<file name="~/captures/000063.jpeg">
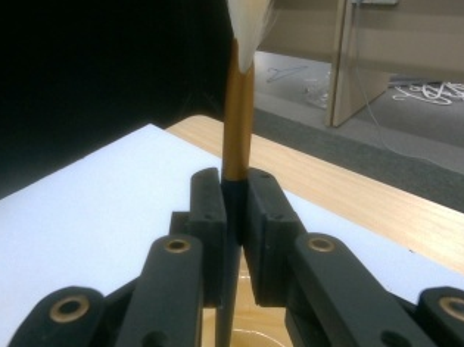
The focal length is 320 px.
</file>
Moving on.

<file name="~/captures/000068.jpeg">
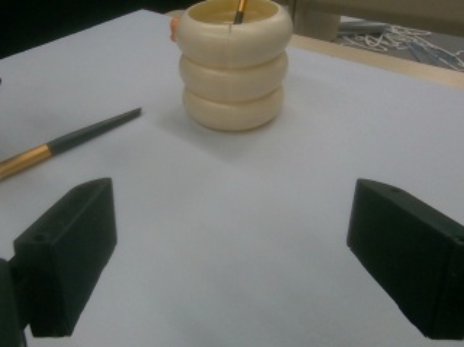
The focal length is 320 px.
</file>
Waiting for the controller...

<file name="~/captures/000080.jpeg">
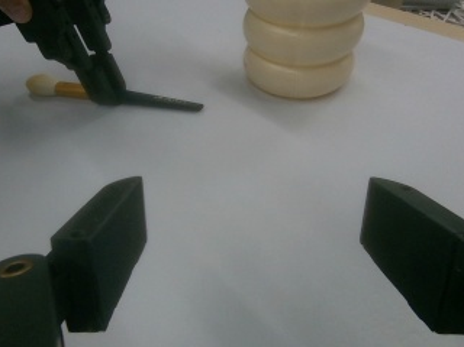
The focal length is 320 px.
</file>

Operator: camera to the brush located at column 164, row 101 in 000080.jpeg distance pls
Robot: Looks like 11.2 inches.
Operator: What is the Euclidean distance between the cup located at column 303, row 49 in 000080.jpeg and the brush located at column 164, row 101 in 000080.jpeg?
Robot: They're about 5.0 inches apart.
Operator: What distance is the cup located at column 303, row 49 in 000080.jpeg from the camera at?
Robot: It's 9.8 inches away.
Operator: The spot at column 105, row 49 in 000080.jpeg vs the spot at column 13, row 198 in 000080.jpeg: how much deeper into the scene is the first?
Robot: Approximately 2.0 inches.
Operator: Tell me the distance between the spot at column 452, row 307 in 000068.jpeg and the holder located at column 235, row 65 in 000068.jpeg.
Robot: Just about 8.8 inches.
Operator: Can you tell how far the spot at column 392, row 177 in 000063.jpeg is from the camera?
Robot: Maybe 55.2 inches.
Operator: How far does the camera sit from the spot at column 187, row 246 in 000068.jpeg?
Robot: The camera is 8.4 inches from the spot at column 187, row 246 in 000068.jpeg.
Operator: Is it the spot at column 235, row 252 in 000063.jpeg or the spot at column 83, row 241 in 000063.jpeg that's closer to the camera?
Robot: Closer: the spot at column 235, row 252 in 000063.jpeg
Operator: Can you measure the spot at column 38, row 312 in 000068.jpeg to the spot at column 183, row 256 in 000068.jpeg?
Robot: The distance is about 5.8 inches.
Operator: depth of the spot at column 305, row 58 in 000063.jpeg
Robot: About 63.9 inches from the camera.
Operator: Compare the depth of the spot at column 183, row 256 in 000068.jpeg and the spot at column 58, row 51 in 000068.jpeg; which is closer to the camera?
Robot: The spot at column 183, row 256 in 000068.jpeg is in front.
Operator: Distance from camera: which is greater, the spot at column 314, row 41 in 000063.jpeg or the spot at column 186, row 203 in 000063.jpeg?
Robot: The spot at column 314, row 41 in 000063.jpeg is the more distant one.
